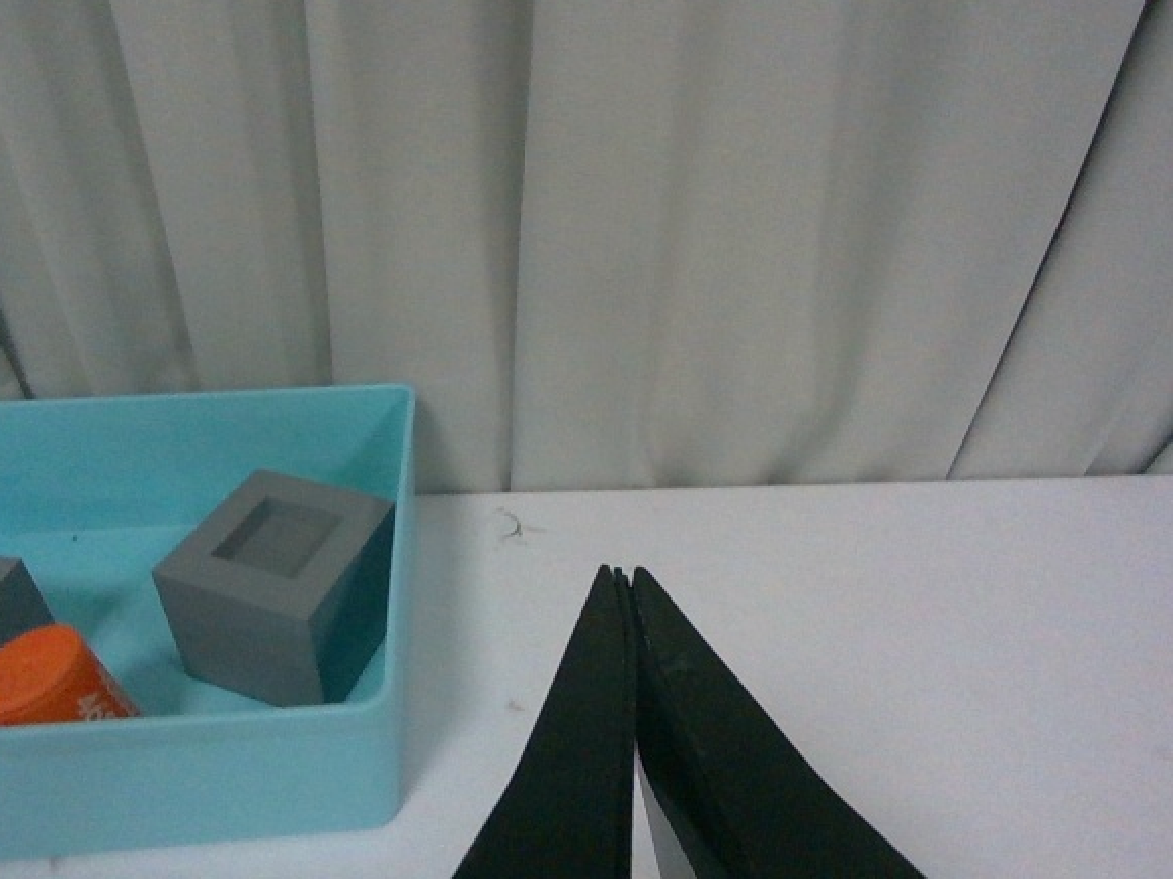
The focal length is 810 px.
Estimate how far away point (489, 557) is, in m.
0.520
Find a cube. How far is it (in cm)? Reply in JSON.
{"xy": [274, 594], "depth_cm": 38.0}
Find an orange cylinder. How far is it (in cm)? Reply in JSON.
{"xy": [45, 677], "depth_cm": 34.1}
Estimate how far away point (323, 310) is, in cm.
48.8
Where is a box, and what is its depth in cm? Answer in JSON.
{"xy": [86, 489], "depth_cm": 51.9}
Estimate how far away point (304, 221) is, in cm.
45.3
